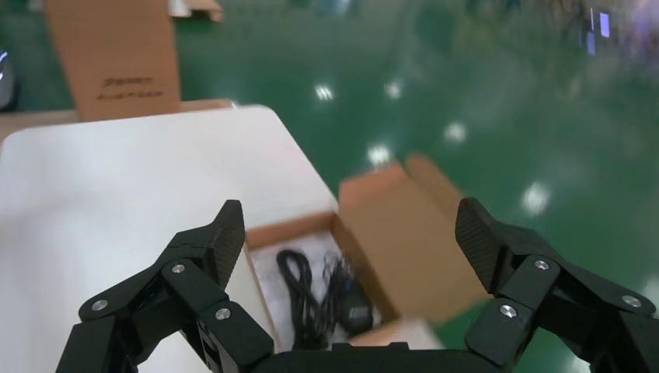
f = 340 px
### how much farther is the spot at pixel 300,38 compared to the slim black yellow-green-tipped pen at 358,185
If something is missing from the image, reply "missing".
missing

### Point to any box. If something is missing from the image, reply "missing".
405,225

